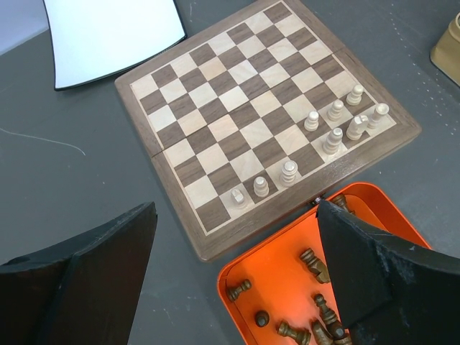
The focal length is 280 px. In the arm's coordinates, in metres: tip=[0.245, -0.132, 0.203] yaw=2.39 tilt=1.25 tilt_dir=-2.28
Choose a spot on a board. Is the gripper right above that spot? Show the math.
Board: pixel (219, 106)
Going straight down, the gripper lands at: (257, 243)
Offset right in the picture ≈ -0.044 m
Offset up in the picture ≈ 0.175 m
Picture right, in the arm's axes = (cos(yaw), sin(yaw)) = (cos(2.39), sin(2.39)) = (-0.731, 0.683)
Picture up, in the arm's axes = (-sin(yaw), cos(yaw)) = (-0.683, -0.731)
Move = offset right * picture right + offset up * picture up = -0.044 * (-0.731, 0.683) + 0.175 * (-0.683, -0.731) = (-0.087, -0.158) m
New position = tip + move = (0.245, -0.132) + (-0.087, -0.158) = (0.158, -0.290) m
Length of the move = sqrt((-0.087)^2 + (-0.158)^2) = 0.180 m
Lined up (within 0.02 m)? 0.180 >= 0.02, so no
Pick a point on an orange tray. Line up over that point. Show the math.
Orange tray: pixel (283, 289)
Going straight down, the gripper lands at: (257, 243)
Offset right in the picture ≈ 0.023 m
Offset up in the picture ≈ -0.042 m
Picture right, in the arm's axes = (cos(yaw), sin(yaw)) = (cos(2.39), sin(2.39)) = (-0.731, 0.683)
Picture up, in the arm's axes = (-sin(yaw), cos(yaw)) = (-0.683, -0.731)
Move = offset right * picture right + offset up * picture up = 0.023 * (-0.731, 0.683) + (-0.042) * (-0.683, -0.731) = (0.012, 0.046) m
New position = tip + move = (0.245, -0.132) + (0.012, 0.046) = (0.257, -0.086) m
Length of the move = sqrt(0.012^2 + 0.046^2) = 0.048 m
Already lined up (within 0.02 m)? 0.048 >= 0.02, so no
